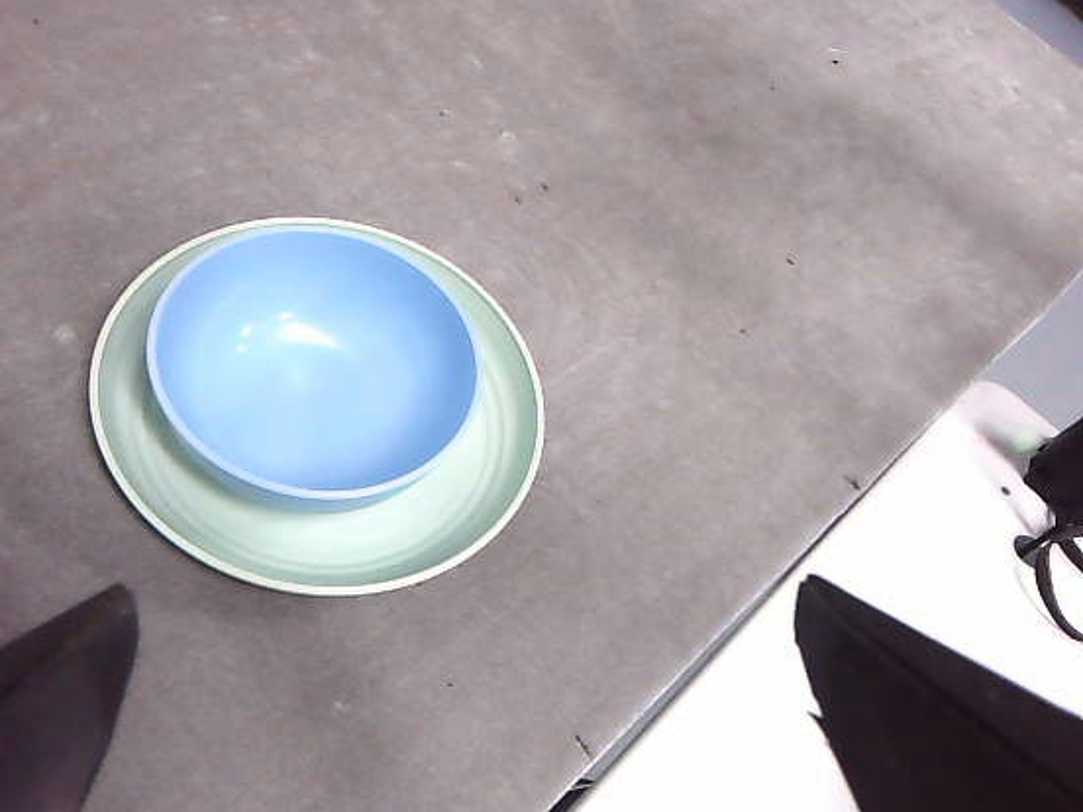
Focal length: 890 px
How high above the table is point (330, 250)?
Approximately 4.3 centimeters
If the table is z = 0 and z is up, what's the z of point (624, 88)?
Approximately 0.0 centimeters
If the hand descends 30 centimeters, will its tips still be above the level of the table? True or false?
False
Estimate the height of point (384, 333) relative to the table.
Approximately 1.6 centimeters
